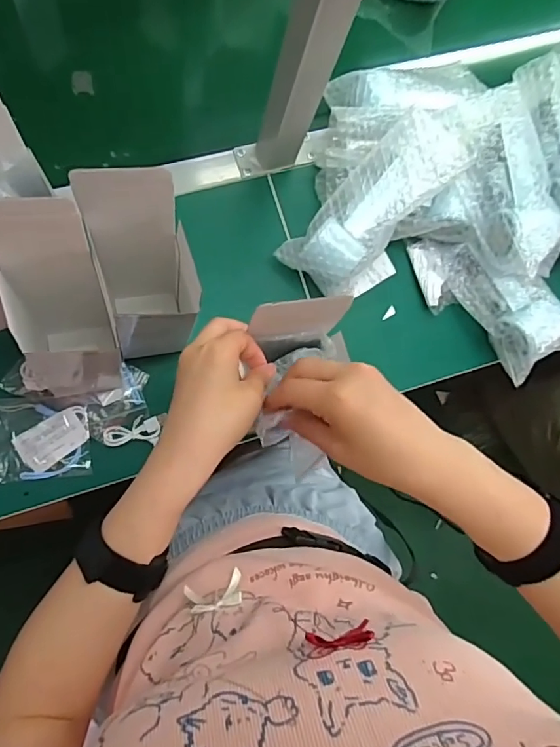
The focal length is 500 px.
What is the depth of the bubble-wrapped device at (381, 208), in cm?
54.2
